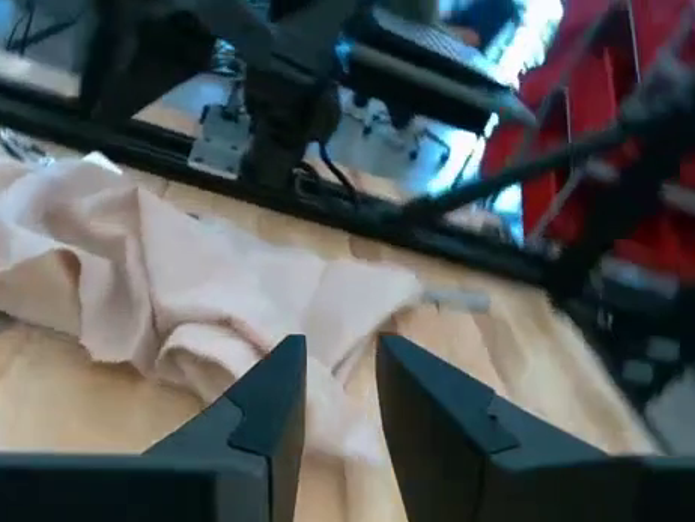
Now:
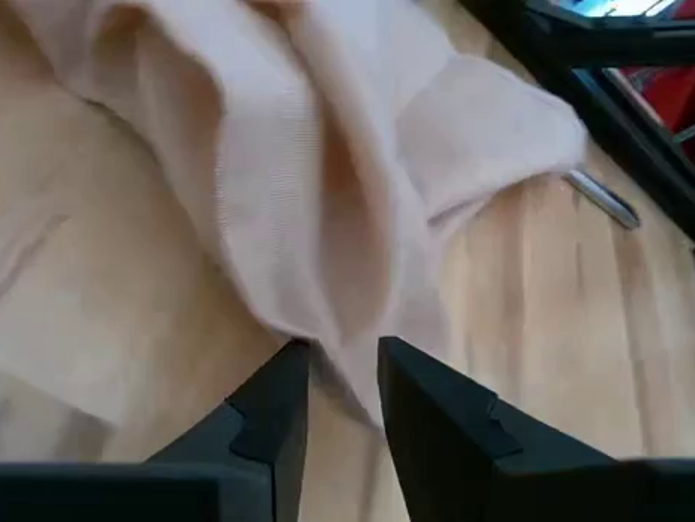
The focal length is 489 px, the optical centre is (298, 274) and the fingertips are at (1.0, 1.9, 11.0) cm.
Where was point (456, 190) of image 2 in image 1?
[343, 348]
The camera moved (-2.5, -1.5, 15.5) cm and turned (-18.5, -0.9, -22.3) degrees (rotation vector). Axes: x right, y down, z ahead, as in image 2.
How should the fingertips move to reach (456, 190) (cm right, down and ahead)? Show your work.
Match in image 1: (343, 348)
Lens distortion: small
Corrected for the turn = (343, 348) rotated by (18.5, 0.9, 22.3) degrees = (350, 206)
Disparity in x = 350 - 456 = -106 px
Pixels from centre = 350 - 298 = 52 px
Depth = (focal length · move right - pixels from centre · move ahead) / disparity = (489 · (-2.5) - 52 · 15.5) / (-106) = (-1222.5 - 806) / (-106) = -2028.5 / (-106) = 19.1 cm
Right of the camera = (x - centre x) · depth / focal length = (456 - 298) · 19.1 / 489 = 6.2 cm
Down from the camera = (y - centre y) · depth / focal length = (190 - 274) · 19.1 / 489 = -3.3 cm
From the fingertips = (right, down, depth) - fingertips = (6.2, -3.3, 19.1) - (1.0, 1.9, 11.0) = (5.2, -5.2, 8.1) cm
Between the fingers? no
